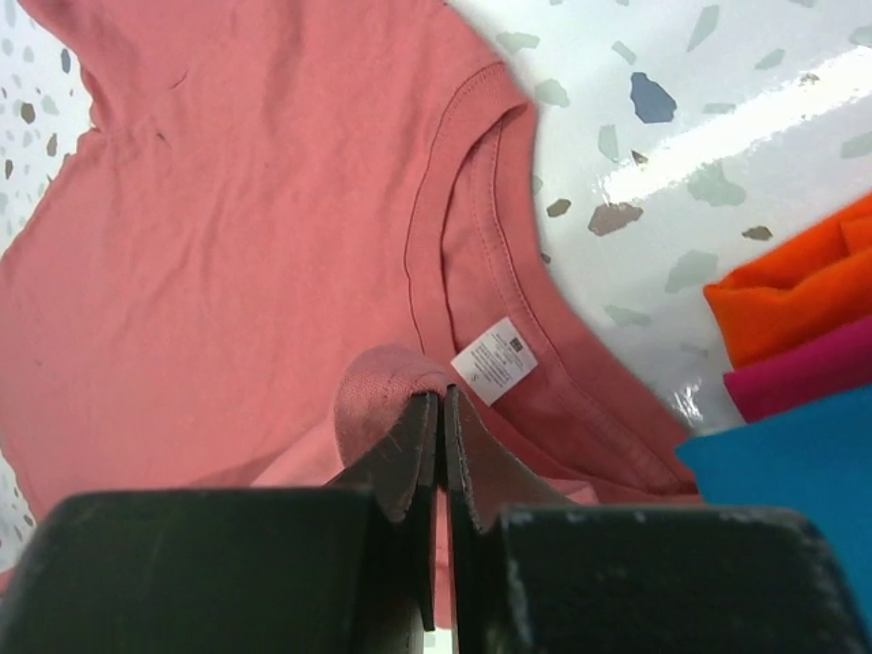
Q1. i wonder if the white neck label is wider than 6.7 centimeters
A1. no

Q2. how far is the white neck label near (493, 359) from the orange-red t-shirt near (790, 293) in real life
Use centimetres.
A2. The distance is about 11.4 centimeters.

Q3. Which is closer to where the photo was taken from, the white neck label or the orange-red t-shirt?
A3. Looks like the orange-red t-shirt.

